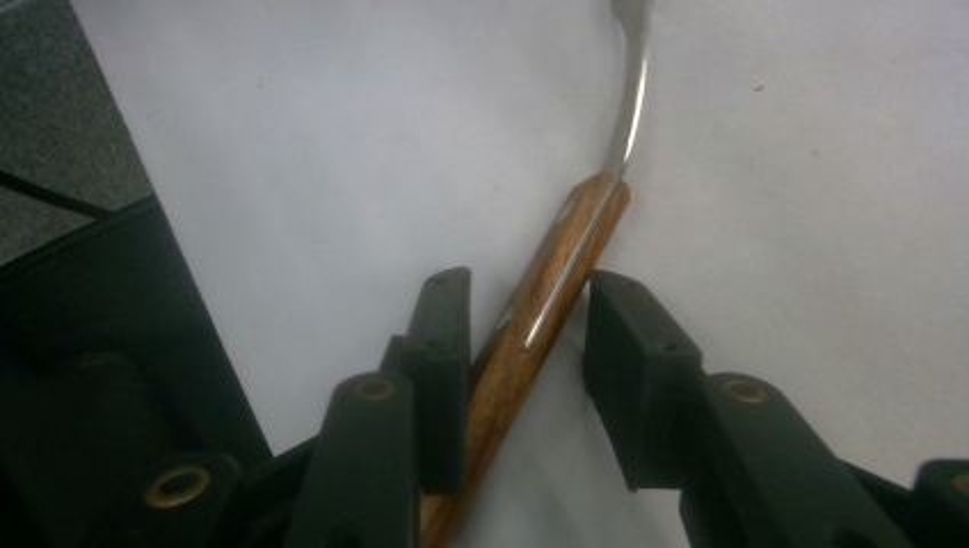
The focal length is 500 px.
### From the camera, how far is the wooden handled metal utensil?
10.1 cm.

